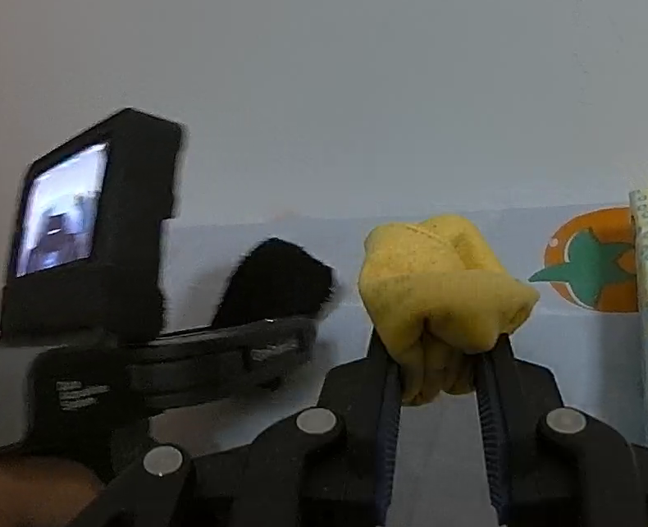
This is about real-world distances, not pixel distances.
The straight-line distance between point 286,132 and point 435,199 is 12.0 centimeters.
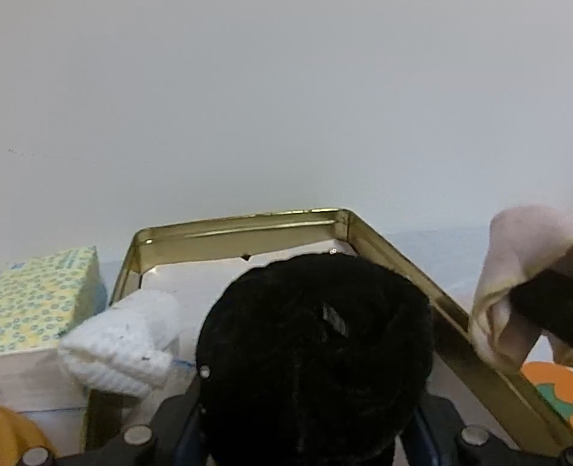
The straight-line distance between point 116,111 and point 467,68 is 37.9 centimeters.
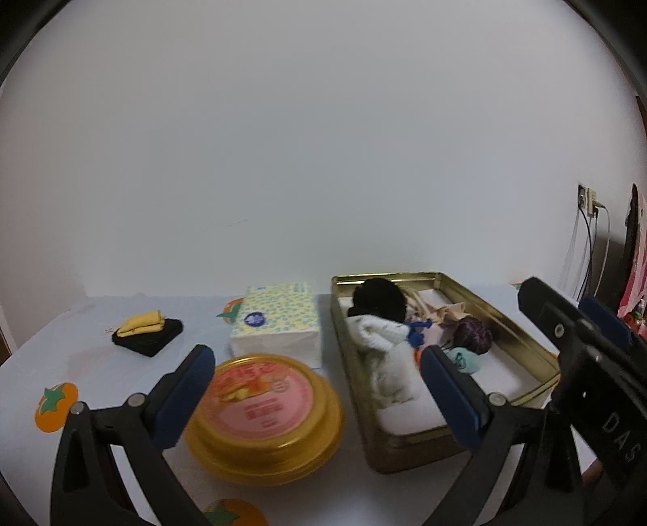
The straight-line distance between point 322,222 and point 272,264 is 11.3 centimeters.
